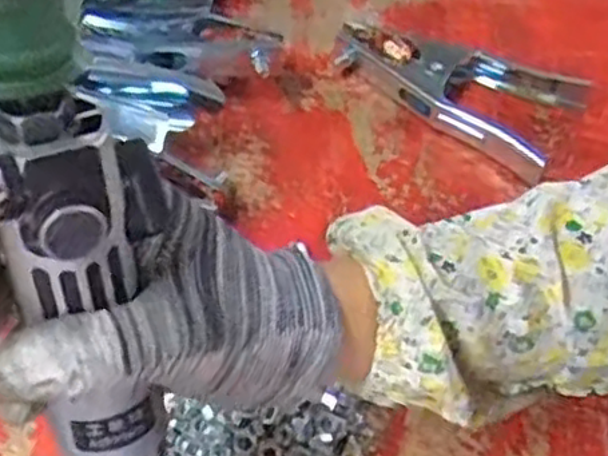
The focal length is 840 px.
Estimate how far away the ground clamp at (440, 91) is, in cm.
55.1
